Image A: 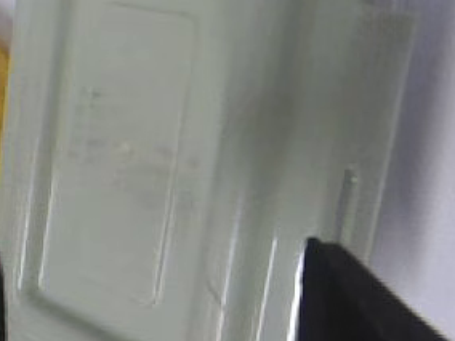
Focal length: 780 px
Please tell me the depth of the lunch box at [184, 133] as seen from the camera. About 17.6 centimeters.
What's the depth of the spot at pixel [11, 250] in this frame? About 21.3 centimeters.
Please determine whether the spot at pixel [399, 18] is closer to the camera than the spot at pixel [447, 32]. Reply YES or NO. YES.
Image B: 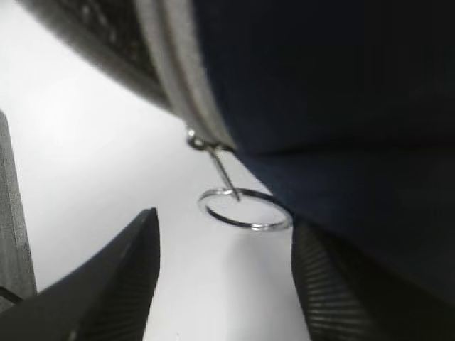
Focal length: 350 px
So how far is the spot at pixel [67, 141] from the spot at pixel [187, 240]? About 12.9 centimeters.
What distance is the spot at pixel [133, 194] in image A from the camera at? About 18.7 centimeters.
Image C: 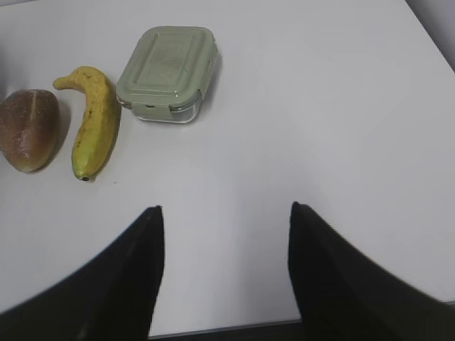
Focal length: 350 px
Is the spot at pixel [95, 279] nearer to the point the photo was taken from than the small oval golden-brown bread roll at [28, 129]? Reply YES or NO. YES.
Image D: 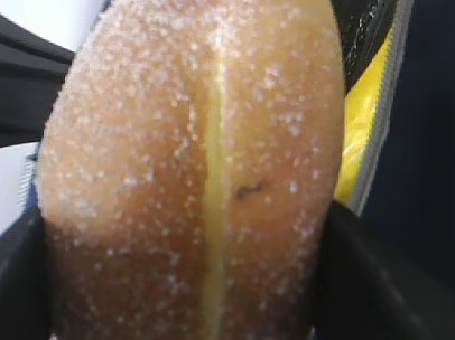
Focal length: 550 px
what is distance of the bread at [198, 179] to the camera About 10.0 centimeters.
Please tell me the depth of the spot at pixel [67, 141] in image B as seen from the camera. About 25.5 centimeters.
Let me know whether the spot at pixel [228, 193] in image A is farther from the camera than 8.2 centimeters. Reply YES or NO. YES.
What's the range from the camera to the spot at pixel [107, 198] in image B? About 22.0 centimeters.
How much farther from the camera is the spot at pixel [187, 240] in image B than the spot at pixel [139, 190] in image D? 8.8 centimeters.
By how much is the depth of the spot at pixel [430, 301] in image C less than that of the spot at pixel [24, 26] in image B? 28.5 centimeters.
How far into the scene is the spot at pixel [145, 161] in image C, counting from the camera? About 42.2 centimeters.
